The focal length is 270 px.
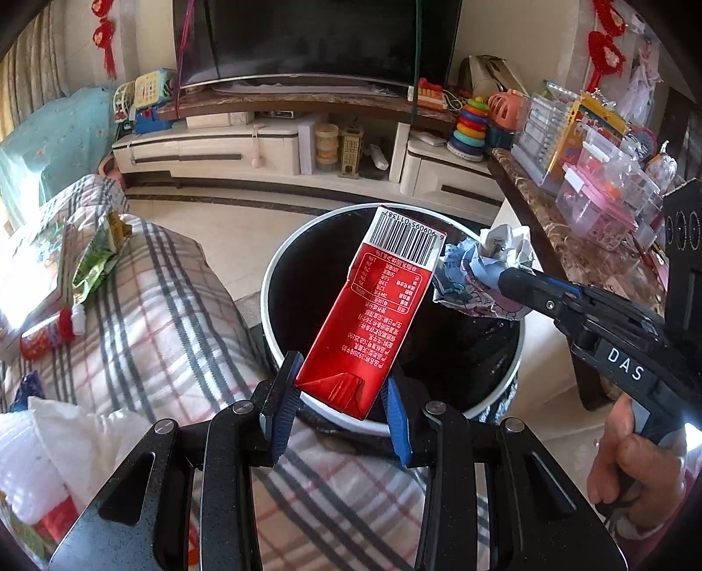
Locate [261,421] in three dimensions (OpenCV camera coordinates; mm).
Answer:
(-23, 40, 73)

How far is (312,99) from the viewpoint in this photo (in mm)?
770

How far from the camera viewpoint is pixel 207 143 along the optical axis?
3.016 ft

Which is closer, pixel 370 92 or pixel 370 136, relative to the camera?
pixel 370 92

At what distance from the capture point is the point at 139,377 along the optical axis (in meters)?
0.15

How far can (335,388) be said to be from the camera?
9.4 centimetres

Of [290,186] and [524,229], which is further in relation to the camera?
[290,186]

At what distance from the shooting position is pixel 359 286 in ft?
0.34

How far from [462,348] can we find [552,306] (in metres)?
0.12

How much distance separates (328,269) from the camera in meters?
0.26

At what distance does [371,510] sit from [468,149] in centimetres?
99.0

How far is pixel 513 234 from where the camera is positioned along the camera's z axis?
132mm

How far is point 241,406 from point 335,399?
34mm

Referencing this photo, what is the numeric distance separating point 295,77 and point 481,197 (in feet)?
2.86

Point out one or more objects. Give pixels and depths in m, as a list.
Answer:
- bin (281,264): 0.202 m
- red carton (373,316): 0.100 m

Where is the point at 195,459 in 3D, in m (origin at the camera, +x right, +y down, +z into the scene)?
(-0.043, 0.052, 0.062)

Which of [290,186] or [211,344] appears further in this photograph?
[290,186]

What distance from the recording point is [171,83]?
2.823 feet
